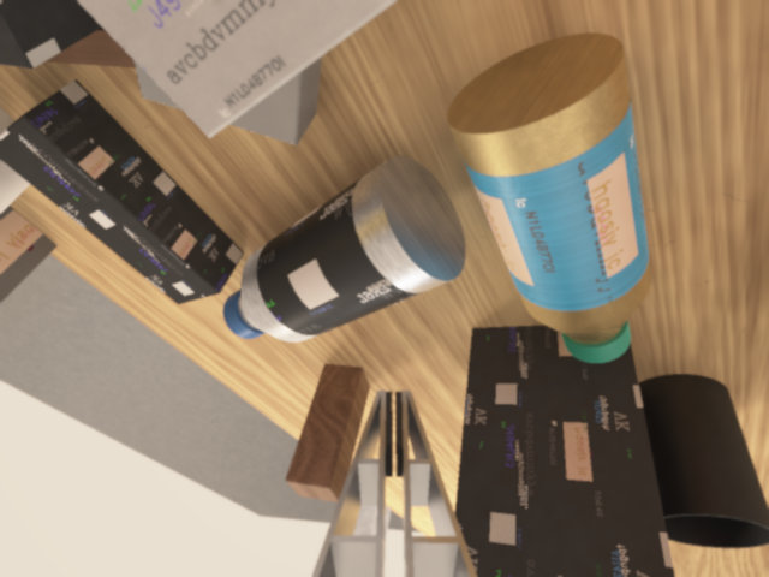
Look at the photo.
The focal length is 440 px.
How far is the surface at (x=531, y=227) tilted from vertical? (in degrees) Roughly 72 deg
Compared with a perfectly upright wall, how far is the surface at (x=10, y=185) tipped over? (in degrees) Roughly 4 deg
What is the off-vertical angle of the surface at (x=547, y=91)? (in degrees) Roughly 0 deg
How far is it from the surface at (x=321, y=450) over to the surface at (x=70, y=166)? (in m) Roughly 0.217 m
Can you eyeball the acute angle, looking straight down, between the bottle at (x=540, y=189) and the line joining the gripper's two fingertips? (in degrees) Roughly 63 deg
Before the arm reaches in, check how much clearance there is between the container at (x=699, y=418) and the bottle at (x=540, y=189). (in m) Roughly 0.083 m
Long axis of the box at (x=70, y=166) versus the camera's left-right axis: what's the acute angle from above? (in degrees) Roughly 61 deg
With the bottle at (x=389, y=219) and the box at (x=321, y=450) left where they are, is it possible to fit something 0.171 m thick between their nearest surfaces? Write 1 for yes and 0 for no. 0
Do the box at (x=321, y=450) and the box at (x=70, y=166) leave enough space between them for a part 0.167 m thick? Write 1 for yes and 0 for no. 0
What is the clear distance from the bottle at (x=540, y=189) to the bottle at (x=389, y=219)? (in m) Roughly 0.017 m
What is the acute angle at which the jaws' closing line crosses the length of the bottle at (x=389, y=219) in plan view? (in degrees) Roughly 41 deg
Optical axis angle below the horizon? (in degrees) Roughly 40 deg
